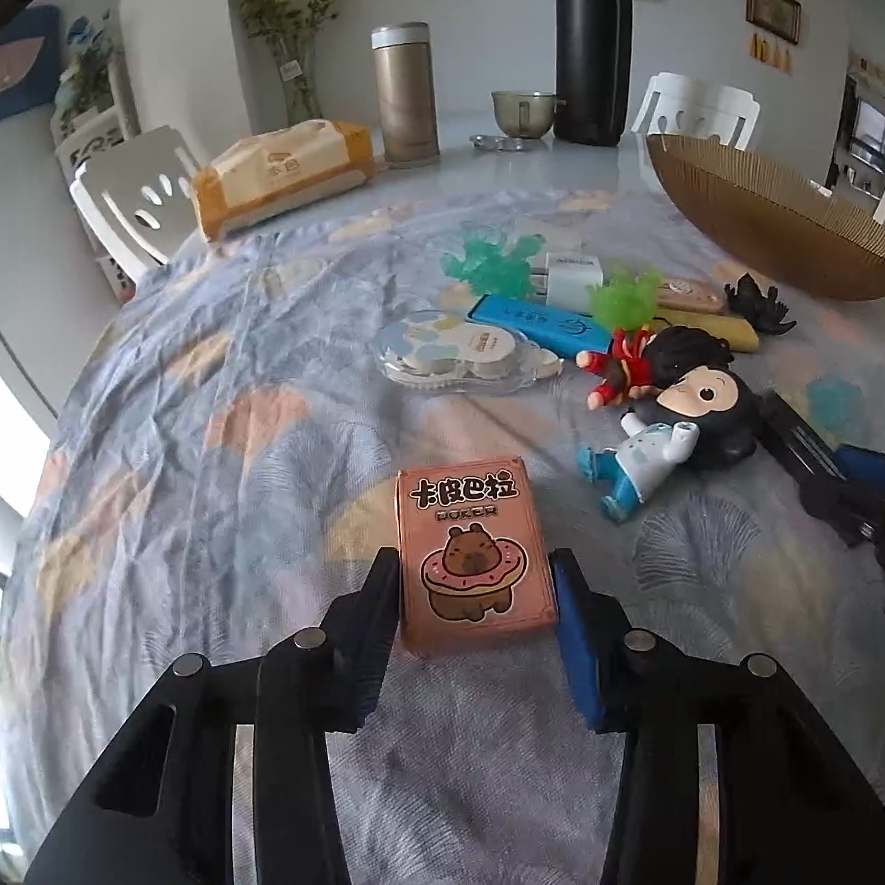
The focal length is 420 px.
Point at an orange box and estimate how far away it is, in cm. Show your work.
Location: (474, 564)
Edges: (401, 564), (543, 545)
Size in pixels = √((543 - 401)² + (564 - 545)²) = 143 px
Actual size ≈ 3.9 cm
Distance from the camera = focal length × actual size / size in pixels = 420 × 3.9 / 143 = 11.5 cm
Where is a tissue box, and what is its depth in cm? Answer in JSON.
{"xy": [272, 174], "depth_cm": 31.5}
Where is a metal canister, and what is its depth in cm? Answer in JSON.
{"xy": [406, 115], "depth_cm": 37.6}
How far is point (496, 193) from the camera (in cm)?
33.2
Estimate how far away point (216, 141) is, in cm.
55.2
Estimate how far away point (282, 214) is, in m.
0.346
